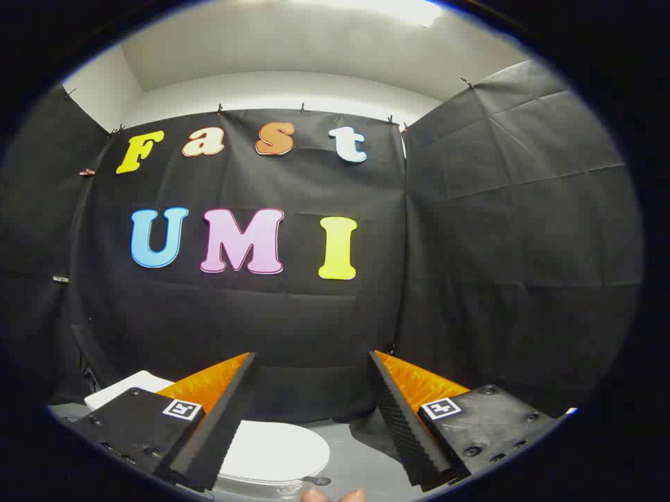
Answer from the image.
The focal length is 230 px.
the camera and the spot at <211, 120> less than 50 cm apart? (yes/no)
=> no
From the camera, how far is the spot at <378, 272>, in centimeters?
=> 102 cm
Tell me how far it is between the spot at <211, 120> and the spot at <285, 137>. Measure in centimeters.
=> 48 cm
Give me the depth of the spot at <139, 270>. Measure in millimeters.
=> 748 mm
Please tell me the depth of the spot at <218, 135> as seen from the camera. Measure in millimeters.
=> 953 mm
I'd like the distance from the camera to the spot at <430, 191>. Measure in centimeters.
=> 95 cm
